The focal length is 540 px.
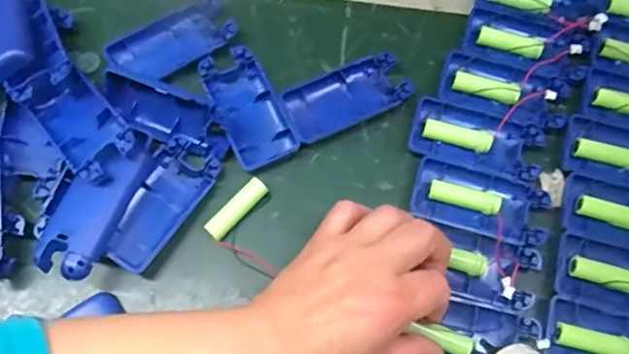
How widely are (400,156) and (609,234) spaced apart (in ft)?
0.507

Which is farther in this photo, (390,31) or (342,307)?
(390,31)

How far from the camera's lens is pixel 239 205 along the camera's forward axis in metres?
0.374

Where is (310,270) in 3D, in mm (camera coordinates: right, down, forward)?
(-3, 54, 313)

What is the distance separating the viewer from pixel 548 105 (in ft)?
1.349

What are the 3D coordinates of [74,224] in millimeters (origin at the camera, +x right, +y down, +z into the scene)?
(-153, 30, 345)

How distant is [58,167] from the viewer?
379 millimetres

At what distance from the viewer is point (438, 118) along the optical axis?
0.407m

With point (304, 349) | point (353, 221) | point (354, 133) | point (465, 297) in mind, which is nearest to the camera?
point (304, 349)

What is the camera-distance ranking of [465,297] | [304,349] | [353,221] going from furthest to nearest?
[465,297] > [353,221] > [304,349]

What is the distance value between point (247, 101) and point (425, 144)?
0.451 feet

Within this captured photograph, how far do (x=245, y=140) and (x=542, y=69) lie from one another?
9.22 inches

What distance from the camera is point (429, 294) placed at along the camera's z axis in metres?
0.304

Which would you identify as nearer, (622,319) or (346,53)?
(622,319)

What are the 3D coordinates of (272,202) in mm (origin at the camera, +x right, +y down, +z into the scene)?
(-30, 18, 389)

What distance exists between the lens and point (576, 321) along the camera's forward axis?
0.358 metres

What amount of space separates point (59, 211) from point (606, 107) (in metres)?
0.398

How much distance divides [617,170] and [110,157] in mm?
359

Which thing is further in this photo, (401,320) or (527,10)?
(527,10)

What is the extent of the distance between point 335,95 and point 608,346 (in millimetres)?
253

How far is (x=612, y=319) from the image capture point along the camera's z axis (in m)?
0.360

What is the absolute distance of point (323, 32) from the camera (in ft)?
1.432

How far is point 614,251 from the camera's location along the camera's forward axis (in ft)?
1.231
